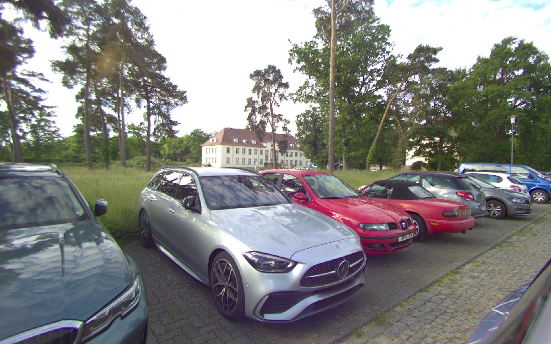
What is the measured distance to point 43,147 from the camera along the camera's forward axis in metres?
78.6

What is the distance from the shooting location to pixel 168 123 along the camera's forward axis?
46341 millimetres

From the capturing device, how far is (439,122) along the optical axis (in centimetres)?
5331

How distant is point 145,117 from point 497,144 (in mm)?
61566

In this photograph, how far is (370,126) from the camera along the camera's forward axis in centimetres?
4867

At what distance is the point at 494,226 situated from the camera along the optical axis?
311 inches

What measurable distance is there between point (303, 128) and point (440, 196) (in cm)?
6857

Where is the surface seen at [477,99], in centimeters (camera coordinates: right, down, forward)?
(4343, -1412, 6023)

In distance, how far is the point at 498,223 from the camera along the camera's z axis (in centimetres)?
843

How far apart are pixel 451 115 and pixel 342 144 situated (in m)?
23.2

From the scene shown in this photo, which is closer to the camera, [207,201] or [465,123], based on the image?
[207,201]

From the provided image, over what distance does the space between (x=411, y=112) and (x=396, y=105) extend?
8.17ft

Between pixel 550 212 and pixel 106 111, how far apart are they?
54.9 m

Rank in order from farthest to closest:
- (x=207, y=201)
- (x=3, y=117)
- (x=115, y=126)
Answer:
(x=3, y=117) → (x=115, y=126) → (x=207, y=201)

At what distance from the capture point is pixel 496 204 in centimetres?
947

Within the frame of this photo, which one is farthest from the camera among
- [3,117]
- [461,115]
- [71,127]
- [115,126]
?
[3,117]

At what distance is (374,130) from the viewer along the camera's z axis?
1778 inches

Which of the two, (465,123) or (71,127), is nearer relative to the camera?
(71,127)

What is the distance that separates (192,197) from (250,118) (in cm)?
5419

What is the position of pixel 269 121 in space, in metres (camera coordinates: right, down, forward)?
(-0.39, -9.14, 57.46)

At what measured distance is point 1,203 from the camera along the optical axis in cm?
368

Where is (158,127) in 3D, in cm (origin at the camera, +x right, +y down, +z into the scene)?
(-1869, -651, 4707)
